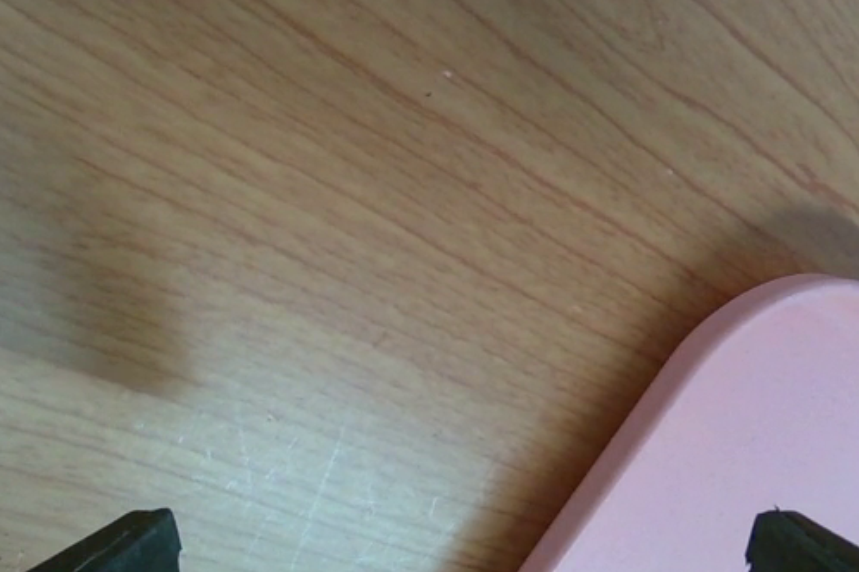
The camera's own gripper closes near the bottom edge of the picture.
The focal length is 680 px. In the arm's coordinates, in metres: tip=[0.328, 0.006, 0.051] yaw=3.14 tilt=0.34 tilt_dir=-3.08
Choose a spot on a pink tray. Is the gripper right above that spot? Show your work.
Pink tray: pixel (813, 402)
Spot straight below the gripper: (395, 412)
Offset right in the picture ≈ 0.102 m
Offset up in the picture ≈ -0.016 m
Picture right, in the arm's axes = (cos(yaw), sin(yaw)) = (cos(3.14), sin(3.14)) = (-1.000, 0.002)
Picture up, in the arm's axes = (-sin(yaw), cos(yaw)) = (-0.002, -1.000)
Move = offset right × picture right + offset up × picture up = 0.102 × (-1.000, 0.002) + (-0.016) × (-0.002, -1.000) = (-0.102, 0.016) m
Target = tip + move = (0.328, 0.006) + (-0.102, 0.016) = (0.226, 0.022) m
Distance to move = √((-0.102)² + 0.016²) = 0.103 m
Lined up (within 0.02 m)? 0.103 ≥ 0.02, so no
